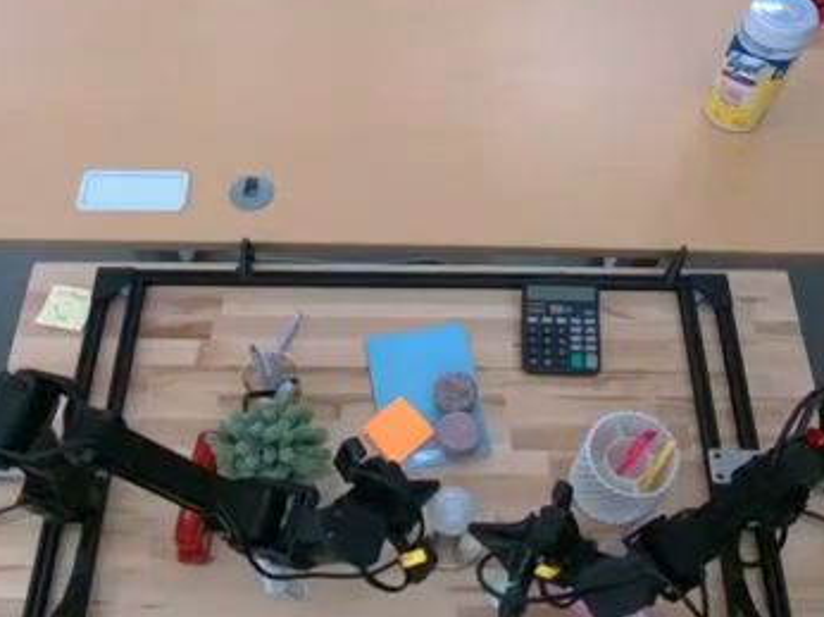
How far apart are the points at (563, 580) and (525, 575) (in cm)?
4.3
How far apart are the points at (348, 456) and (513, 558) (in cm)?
22.2
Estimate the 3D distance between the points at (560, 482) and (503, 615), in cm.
17.5
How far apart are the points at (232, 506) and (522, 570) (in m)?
0.33
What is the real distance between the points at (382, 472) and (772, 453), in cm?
38.2
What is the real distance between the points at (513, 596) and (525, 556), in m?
0.06
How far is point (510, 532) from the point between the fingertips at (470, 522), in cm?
5.1
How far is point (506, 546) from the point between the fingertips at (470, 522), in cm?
6.1
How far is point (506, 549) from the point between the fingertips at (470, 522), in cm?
6.4
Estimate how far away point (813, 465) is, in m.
0.68
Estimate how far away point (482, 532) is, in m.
0.90
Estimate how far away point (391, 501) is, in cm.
80.3
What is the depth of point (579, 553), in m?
0.84
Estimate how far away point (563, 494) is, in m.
0.89
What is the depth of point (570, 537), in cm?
82.8
